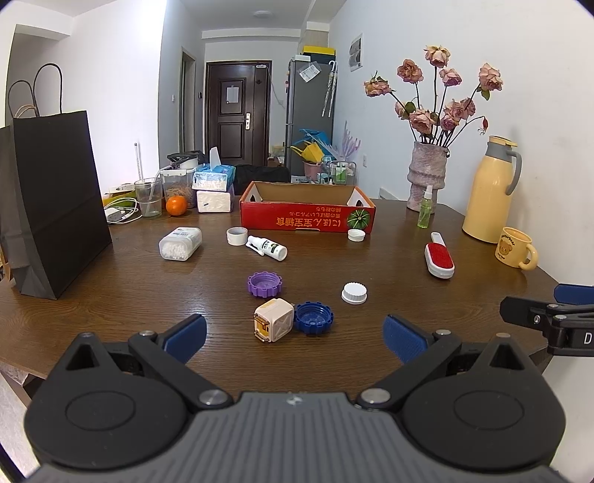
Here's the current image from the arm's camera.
Out of the adapter @ 114,215 and the spot at 133,331, which is closer in? Return JSON.

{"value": "spot at 133,331"}

Out of the spot at 282,369 and the tabletop @ 111,297, which is closer in? Return JSON.

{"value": "spot at 282,369"}

Out of the spot at 311,177 and the spot at 332,215, which is closer in? Return JSON.

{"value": "spot at 332,215"}

